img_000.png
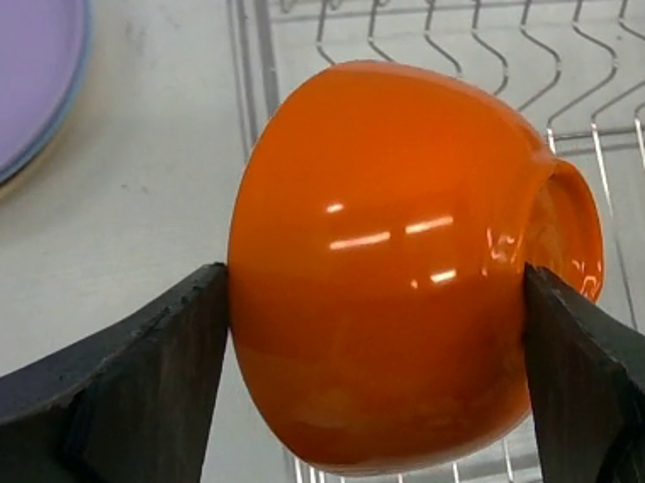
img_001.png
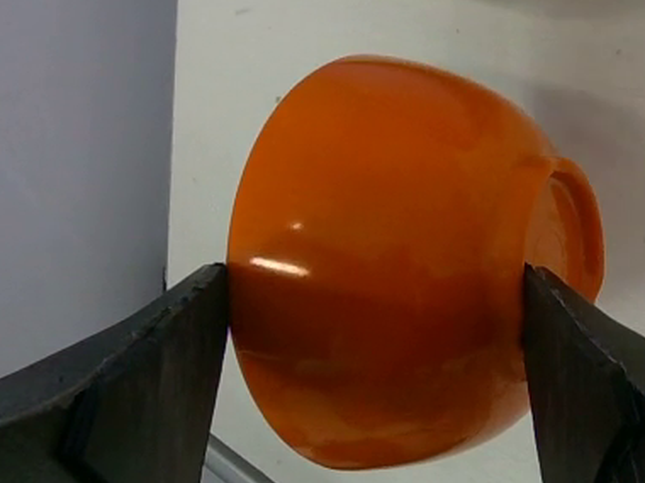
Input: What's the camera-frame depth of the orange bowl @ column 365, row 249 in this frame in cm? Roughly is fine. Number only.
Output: 13
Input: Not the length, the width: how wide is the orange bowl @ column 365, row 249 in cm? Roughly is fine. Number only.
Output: 7
